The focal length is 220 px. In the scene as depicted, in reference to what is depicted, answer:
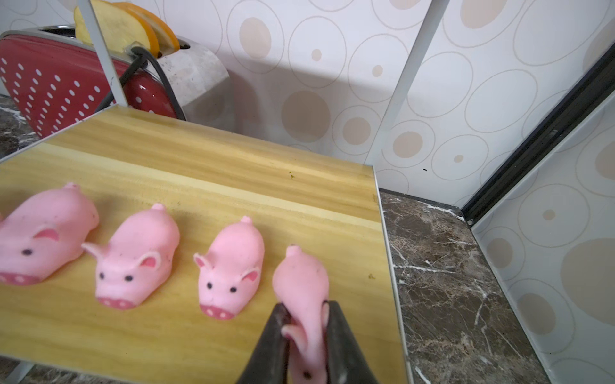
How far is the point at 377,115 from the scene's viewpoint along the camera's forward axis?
0.43m

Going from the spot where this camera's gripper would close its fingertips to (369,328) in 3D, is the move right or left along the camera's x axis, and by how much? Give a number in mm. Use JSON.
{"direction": "right", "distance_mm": 35}

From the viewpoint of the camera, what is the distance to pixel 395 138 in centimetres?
45.4

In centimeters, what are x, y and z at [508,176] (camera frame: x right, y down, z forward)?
(40.6, -2.6, 43.1)

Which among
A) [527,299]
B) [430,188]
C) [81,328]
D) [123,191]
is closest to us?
[81,328]

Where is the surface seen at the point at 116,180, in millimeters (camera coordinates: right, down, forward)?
(-145, -7, 163)

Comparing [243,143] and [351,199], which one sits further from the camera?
[243,143]

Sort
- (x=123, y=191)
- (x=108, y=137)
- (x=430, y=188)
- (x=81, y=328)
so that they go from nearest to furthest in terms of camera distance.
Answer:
(x=81, y=328)
(x=123, y=191)
(x=108, y=137)
(x=430, y=188)

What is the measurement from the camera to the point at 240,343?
10.7cm

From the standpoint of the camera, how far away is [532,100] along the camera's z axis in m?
0.37

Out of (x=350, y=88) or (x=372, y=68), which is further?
(x=350, y=88)

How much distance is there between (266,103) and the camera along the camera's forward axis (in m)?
0.45

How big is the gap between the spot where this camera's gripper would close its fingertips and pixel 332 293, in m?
0.04

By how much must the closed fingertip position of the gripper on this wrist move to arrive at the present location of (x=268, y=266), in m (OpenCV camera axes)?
(-0.025, -0.005, 0.042)

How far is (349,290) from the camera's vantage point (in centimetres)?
13.6

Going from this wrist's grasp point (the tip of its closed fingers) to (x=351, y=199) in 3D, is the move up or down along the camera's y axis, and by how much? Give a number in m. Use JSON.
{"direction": "up", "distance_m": 0.043}

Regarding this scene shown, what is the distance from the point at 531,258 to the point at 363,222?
422 millimetres

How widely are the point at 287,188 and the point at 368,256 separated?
0.09 m

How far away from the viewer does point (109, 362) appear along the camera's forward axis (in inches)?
3.70

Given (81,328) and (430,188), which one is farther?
(430,188)

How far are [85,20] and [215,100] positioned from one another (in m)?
0.16

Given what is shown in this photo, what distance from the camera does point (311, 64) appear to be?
0.39 m

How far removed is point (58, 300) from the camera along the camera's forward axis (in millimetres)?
105

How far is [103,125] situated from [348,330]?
0.27 m

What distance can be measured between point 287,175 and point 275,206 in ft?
0.13

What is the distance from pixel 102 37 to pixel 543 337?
684 millimetres

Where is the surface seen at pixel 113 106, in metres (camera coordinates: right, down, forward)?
(-0.207, -0.084, 0.229)
